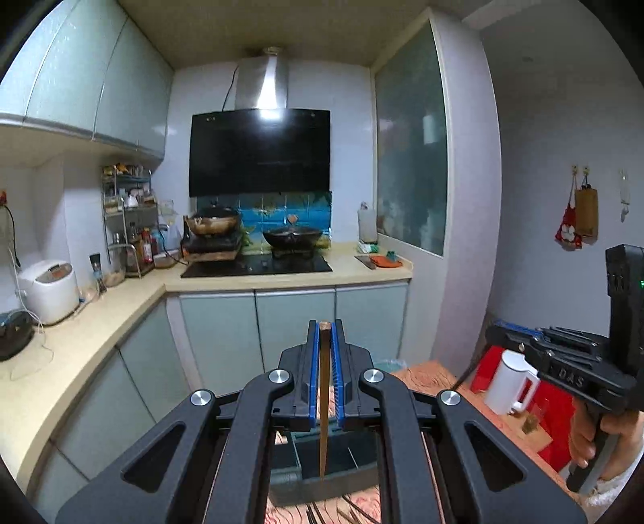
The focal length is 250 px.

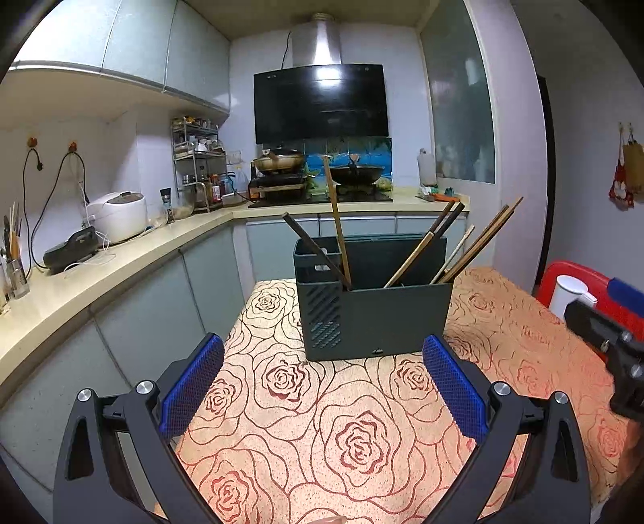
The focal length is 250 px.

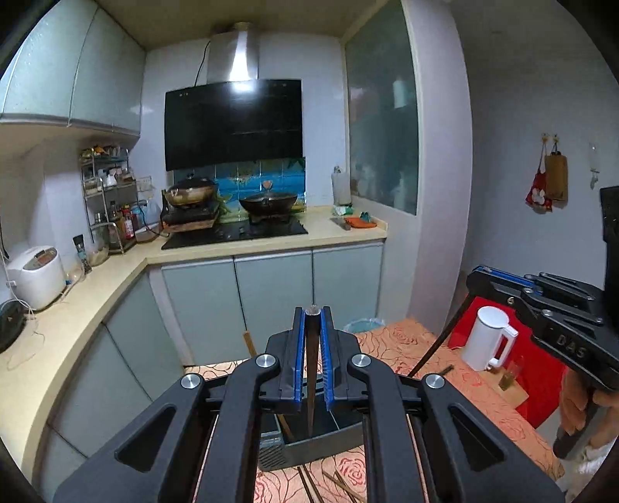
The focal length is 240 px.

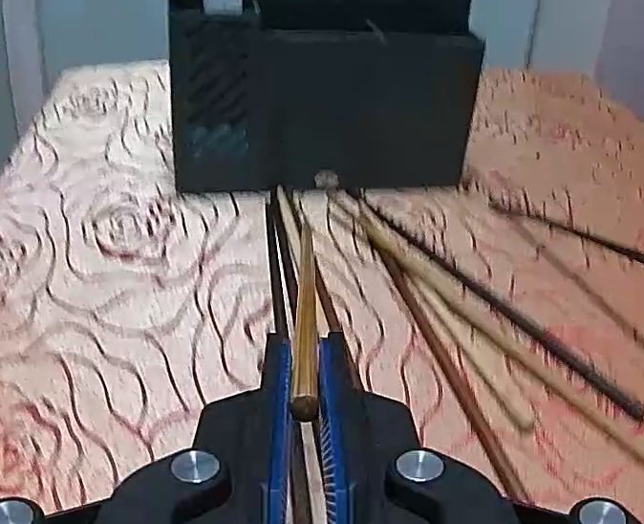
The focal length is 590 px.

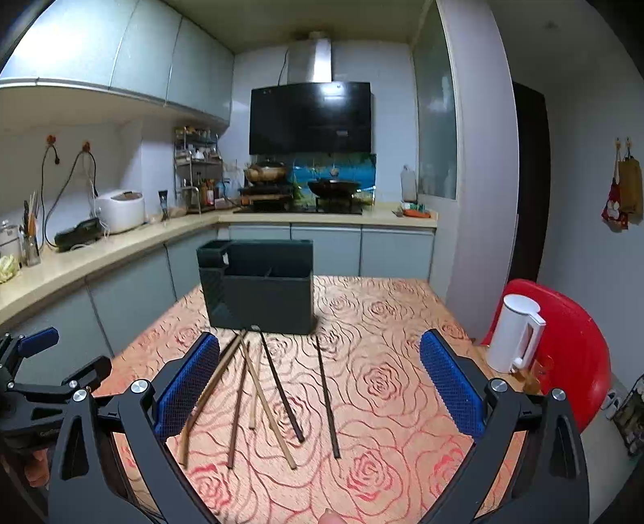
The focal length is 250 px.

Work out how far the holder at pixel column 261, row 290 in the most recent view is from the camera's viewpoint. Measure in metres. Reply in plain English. From the lens, the holder at pixel column 261, row 290 in the most recent view is about 0.420 m away.
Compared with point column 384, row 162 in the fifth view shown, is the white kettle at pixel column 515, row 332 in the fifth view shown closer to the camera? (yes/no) Yes
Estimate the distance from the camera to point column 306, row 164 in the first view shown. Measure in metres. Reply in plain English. The photo places point column 306, row 164 in the first view shown at a depth of 1.361 m.
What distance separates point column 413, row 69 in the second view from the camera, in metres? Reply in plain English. Point column 413, row 69 in the second view appears at a camera distance of 1.232 m.
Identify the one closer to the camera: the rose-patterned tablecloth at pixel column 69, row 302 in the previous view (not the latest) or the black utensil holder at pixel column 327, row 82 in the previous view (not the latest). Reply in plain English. Measured from the camera, the closer of the rose-patterned tablecloth at pixel column 69, row 302 in the previous view (not the latest) and the black utensil holder at pixel column 327, row 82 in the previous view (not the latest) is the rose-patterned tablecloth.
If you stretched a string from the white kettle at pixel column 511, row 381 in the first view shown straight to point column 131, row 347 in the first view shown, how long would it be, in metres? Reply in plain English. The vector from the white kettle at pixel column 511, row 381 in the first view shown to point column 131, row 347 in the first view shown has a length of 1.299 m.
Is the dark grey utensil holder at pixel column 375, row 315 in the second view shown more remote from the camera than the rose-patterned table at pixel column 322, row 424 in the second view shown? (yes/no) Yes
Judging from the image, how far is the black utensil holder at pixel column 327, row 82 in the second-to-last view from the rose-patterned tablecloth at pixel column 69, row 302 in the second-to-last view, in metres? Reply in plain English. Measured point to point, the black utensil holder at pixel column 327, row 82 in the second-to-last view and the rose-patterned tablecloth at pixel column 69, row 302 in the second-to-last view are 0.205 m apart.
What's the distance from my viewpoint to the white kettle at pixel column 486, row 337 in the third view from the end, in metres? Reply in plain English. The white kettle at pixel column 486, row 337 in the third view from the end lies at roughly 0.625 m from the camera.
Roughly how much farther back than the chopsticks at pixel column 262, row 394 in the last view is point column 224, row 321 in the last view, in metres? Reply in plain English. Along the depth axis, point column 224, row 321 in the last view lies beyond the chopsticks at pixel column 262, row 394 in the last view by 0.147 m.
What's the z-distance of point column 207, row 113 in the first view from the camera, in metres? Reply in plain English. Point column 207, row 113 in the first view has a depth from the camera of 1.147 m.
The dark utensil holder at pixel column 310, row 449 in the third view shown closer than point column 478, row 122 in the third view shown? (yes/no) Yes
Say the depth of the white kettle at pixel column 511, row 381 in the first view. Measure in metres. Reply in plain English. The estimated depth of the white kettle at pixel column 511, row 381 in the first view from the camera is 0.583 m.
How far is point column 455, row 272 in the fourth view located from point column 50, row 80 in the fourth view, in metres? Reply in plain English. The distance of point column 455, row 272 in the fourth view from point column 50, row 80 in the fourth view is about 1.137 m.
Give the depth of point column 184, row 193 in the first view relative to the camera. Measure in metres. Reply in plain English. Point column 184, row 193 in the first view appears at a camera distance of 1.364 m.
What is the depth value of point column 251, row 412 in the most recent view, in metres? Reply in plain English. The z-distance from the camera to point column 251, row 412 in the most recent view is 0.268 m.
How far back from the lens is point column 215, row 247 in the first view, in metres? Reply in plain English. The depth of point column 215, row 247 in the first view is 1.109 m.
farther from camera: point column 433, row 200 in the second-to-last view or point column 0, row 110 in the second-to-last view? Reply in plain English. Comparing point column 433, row 200 in the second-to-last view with point column 0, row 110 in the second-to-last view, the object at greater depth is point column 0, row 110 in the second-to-last view.
